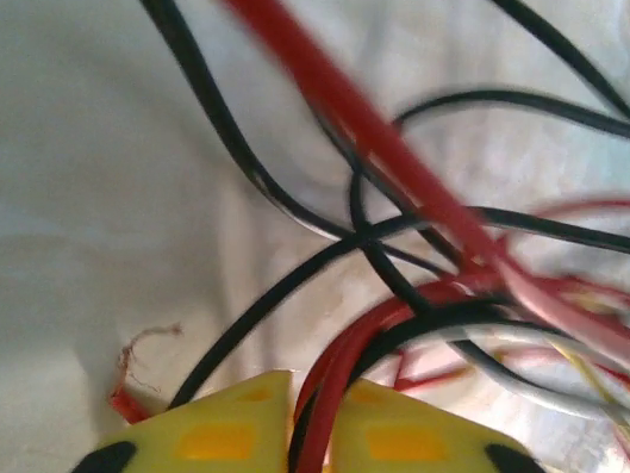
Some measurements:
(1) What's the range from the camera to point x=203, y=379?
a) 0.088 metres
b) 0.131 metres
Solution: a)
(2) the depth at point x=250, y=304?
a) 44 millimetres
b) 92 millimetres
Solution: b)
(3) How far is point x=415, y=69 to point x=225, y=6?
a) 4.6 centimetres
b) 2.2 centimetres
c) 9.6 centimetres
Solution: a)
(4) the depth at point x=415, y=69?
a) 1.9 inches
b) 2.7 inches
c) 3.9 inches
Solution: c)
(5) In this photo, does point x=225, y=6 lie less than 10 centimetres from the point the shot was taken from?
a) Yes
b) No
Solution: a)
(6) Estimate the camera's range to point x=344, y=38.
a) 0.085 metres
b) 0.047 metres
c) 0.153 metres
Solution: a)
